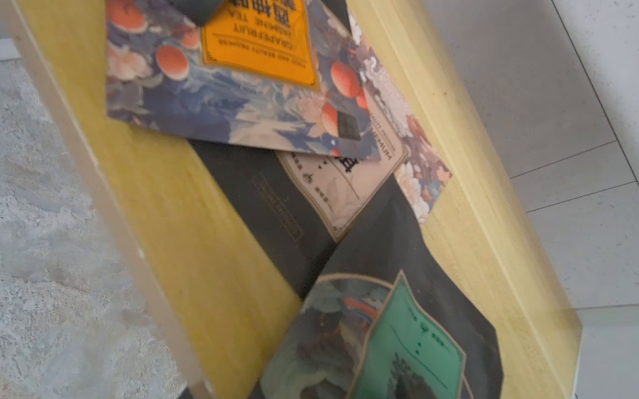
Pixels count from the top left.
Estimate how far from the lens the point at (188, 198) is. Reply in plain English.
Roughly 8.2 cm.
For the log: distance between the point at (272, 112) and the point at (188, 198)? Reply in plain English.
The distance is about 3.3 cm.
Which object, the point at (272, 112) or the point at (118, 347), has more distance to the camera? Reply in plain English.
That would be the point at (118, 347).
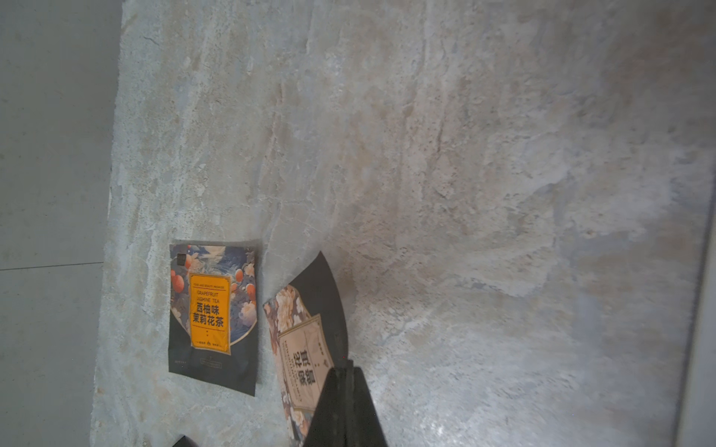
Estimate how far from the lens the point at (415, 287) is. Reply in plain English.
Roughly 13.1 cm.
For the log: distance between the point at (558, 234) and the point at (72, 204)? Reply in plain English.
The distance is about 37.4 cm.
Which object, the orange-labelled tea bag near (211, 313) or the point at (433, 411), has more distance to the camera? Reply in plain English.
That would be the orange-labelled tea bag near (211, 313).
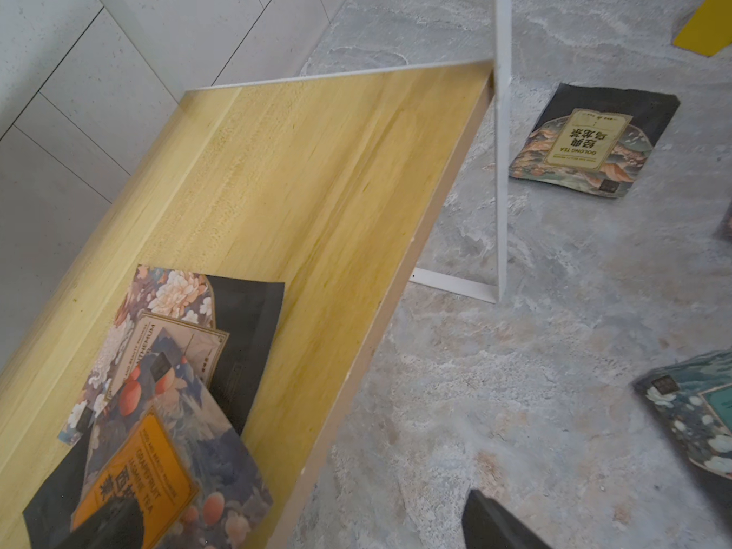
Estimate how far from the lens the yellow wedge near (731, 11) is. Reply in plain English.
Roughly 32.0 cm.
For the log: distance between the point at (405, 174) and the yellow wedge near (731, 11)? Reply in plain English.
The distance is about 33.4 cm.
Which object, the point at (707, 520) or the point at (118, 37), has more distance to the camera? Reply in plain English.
That would be the point at (118, 37).
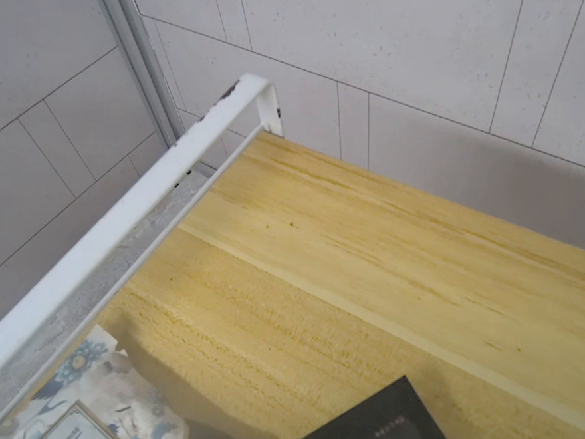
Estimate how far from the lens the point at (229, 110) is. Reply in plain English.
Roughly 18.4 cm.
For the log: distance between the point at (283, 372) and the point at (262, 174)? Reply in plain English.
The distance is about 8.4 cm.
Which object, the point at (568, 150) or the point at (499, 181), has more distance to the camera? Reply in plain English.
That would be the point at (499, 181).
